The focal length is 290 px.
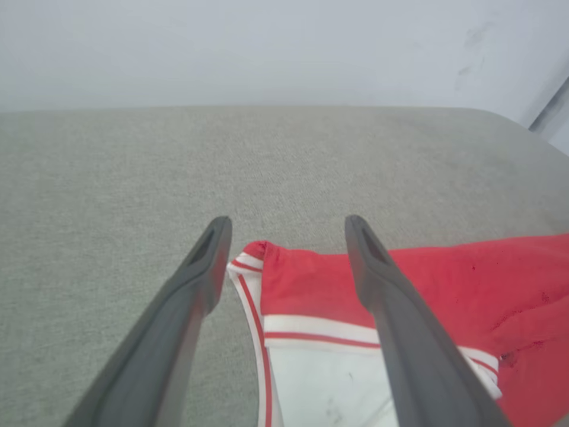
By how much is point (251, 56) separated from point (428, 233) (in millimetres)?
494

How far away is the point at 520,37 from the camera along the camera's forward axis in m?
0.73

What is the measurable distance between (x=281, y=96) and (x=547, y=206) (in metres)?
0.53

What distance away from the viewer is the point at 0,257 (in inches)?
8.60

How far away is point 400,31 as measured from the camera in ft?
2.07

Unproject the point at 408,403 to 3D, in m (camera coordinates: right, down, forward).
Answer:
(0.025, 0.038, 0.057)

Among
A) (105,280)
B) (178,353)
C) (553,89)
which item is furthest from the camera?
(553,89)

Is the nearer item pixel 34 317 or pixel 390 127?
pixel 34 317

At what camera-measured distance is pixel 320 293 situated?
21.6cm

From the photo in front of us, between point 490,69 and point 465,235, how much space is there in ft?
2.51

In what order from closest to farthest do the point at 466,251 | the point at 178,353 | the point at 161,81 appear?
the point at 178,353
the point at 466,251
the point at 161,81

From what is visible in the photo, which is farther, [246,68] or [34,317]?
[246,68]

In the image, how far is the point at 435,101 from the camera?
2.646 feet

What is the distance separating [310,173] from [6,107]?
1.936 feet

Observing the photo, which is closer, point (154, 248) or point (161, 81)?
point (154, 248)

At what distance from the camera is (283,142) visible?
37.4 cm

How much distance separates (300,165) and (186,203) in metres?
0.14

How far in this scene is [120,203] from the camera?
0.27 metres

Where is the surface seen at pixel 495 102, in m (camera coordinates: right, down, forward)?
(0.689, -0.361, 0.885)

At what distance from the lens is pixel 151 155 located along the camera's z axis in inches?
12.73

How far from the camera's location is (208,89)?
0.60 meters

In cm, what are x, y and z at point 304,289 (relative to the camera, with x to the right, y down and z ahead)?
(1.5, 5.5, 21.6)

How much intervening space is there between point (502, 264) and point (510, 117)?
989 mm
